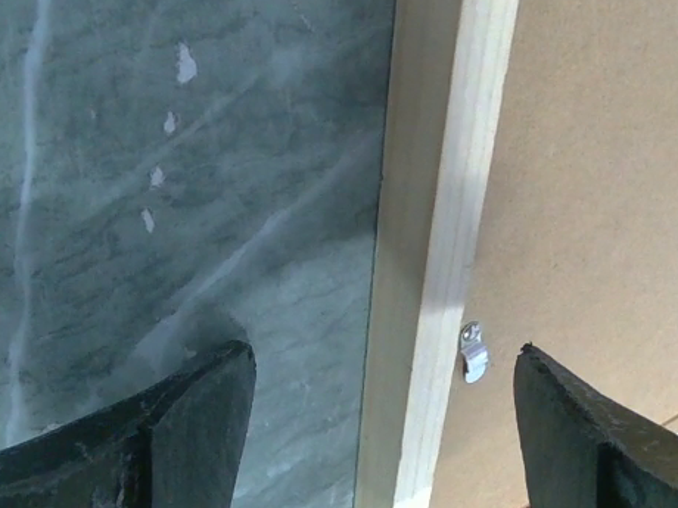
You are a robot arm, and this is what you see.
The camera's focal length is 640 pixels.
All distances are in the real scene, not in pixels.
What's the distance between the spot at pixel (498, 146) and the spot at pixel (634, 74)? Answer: Around 48 millimeters, point to point.
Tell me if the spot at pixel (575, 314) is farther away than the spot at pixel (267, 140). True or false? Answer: True.
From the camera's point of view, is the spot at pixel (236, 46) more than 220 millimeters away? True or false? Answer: False.
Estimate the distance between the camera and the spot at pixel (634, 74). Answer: It's roughly 166 millimeters from the lens.
